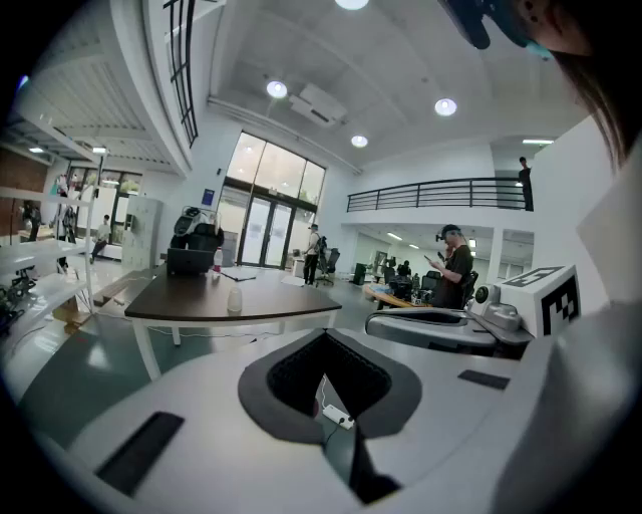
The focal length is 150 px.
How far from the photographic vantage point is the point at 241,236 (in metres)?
4.430

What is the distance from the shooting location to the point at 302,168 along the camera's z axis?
5.225 metres

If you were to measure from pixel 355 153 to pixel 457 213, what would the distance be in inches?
172.27

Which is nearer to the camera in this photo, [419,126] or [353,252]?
[419,126]

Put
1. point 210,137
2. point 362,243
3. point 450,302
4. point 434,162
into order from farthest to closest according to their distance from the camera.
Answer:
point 362,243
point 434,162
point 210,137
point 450,302

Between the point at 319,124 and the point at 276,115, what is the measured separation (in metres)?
1.419

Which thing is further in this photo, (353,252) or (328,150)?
(353,252)

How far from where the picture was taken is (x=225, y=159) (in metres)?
3.508

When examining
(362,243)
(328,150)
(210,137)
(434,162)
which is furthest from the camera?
(362,243)

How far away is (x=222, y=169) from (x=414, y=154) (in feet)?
19.743

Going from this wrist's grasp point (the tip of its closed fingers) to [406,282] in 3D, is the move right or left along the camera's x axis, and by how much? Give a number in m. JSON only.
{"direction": "right", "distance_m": 0.972}

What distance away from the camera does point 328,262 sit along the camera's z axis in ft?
15.862

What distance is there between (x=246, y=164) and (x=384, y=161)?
16.086 feet

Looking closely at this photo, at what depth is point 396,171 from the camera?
4552 mm

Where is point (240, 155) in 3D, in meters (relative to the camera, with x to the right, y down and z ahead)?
(-2.600, -3.125, 3.915)

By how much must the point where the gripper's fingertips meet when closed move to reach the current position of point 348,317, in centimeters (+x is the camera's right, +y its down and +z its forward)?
(46.0, 111.1, 253.1)

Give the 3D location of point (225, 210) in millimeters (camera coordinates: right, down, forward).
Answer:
(-2972, -1342, 4047)

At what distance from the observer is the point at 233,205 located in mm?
4167

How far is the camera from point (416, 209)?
12.936ft

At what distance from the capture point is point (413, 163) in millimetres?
4065

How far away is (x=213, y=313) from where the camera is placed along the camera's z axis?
0.562 metres

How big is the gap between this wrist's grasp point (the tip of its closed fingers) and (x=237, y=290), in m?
0.716

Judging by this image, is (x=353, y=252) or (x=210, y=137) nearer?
(x=210, y=137)

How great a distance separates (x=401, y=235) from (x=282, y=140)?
5582mm

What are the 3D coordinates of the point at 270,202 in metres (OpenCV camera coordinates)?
(-1.783, -1.767, 4.825)

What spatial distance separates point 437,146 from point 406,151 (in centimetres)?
106.2

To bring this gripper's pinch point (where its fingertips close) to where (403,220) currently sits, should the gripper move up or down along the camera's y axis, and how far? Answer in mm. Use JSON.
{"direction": "up", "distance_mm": 1092}
